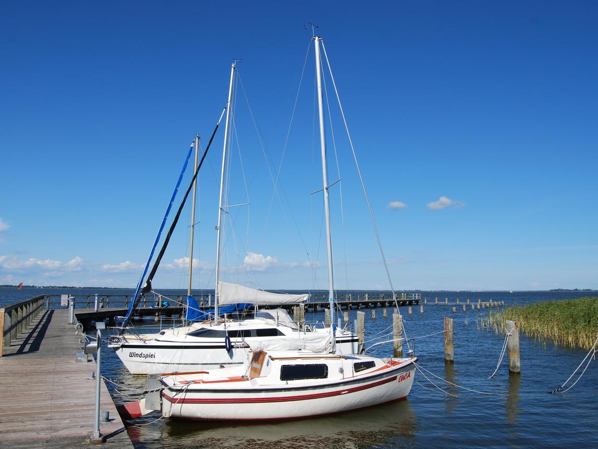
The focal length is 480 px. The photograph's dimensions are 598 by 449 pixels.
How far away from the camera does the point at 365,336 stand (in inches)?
1427

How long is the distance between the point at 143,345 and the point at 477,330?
1127 inches

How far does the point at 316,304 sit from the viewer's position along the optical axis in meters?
59.7

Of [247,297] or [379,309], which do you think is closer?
[247,297]

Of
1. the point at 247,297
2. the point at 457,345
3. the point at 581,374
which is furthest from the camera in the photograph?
the point at 457,345

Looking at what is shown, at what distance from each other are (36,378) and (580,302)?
33185mm

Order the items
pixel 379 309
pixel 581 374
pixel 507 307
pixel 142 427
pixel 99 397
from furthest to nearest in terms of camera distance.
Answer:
pixel 379 309 → pixel 507 307 → pixel 581 374 → pixel 142 427 → pixel 99 397

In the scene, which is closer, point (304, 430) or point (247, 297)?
point (304, 430)

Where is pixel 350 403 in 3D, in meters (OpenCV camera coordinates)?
(1.51, 5.22, 13.95)

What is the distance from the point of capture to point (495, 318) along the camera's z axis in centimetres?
4068

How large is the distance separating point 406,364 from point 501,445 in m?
3.63

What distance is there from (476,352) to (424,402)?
11.9m

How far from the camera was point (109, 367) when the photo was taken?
20735 mm

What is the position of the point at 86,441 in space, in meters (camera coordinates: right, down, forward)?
(-3.62, 3.70, 7.98)

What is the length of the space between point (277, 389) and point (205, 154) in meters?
17.9

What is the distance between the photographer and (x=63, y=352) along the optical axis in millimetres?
16302

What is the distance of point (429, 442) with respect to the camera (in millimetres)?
12499

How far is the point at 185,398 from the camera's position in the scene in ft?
40.4

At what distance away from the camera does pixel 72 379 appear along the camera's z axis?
481 inches

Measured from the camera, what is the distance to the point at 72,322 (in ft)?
84.3

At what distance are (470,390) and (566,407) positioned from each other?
3203 millimetres

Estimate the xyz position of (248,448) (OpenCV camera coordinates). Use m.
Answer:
(-1.22, 5.36, 11.37)

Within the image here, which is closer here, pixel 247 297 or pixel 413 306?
pixel 247 297
